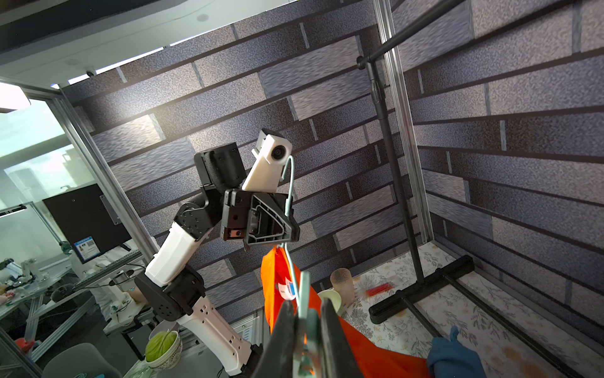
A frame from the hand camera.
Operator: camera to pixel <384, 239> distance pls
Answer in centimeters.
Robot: around 93.0 cm
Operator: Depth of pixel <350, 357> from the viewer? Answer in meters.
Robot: around 0.062 m
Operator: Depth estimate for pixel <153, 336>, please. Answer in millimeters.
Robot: around 818 mm
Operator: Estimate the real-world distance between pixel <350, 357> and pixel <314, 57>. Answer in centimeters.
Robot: around 79.0 cm
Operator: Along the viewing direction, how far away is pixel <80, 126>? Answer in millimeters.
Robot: around 634 mm
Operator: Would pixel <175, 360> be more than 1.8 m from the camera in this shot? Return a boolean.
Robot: false
